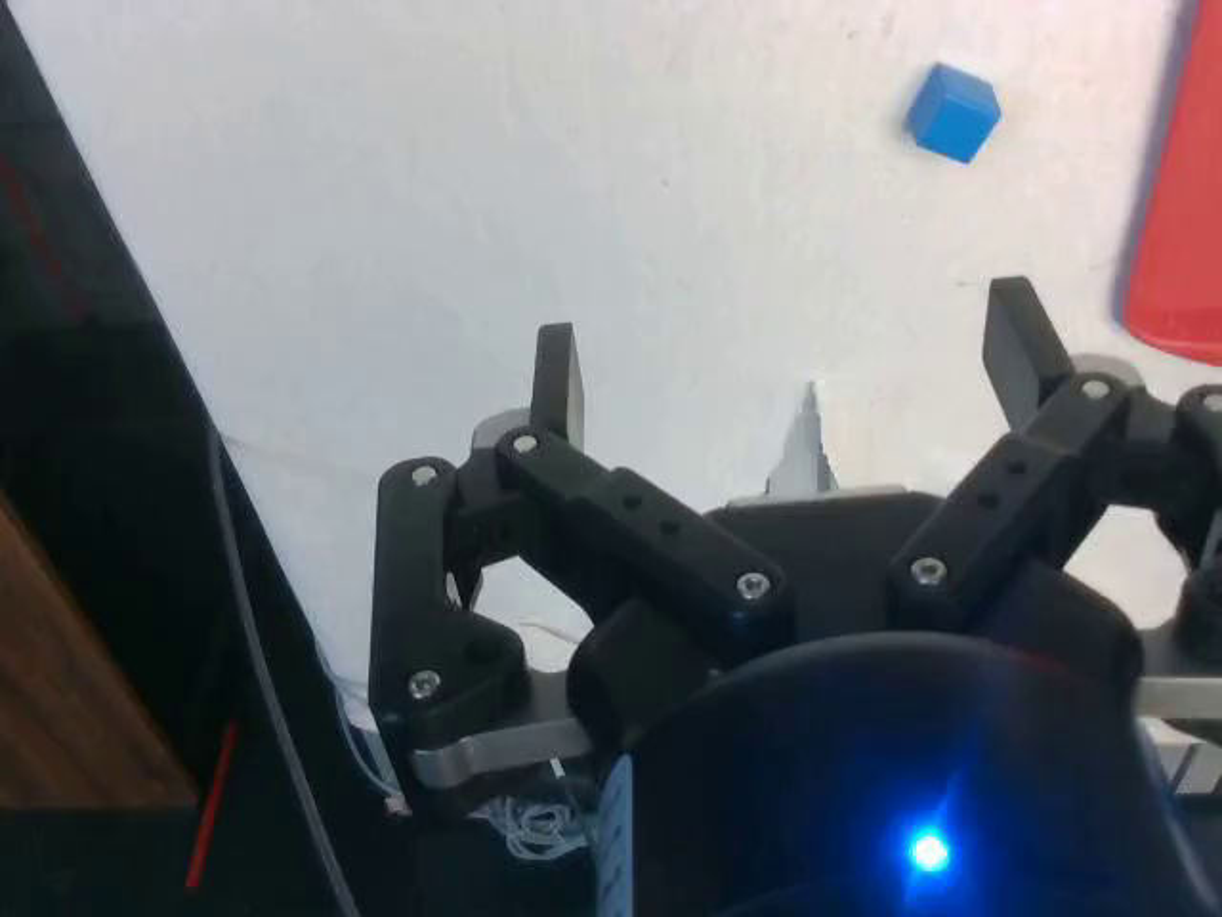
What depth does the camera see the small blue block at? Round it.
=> 0.54 m
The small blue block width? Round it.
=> 0.04 m
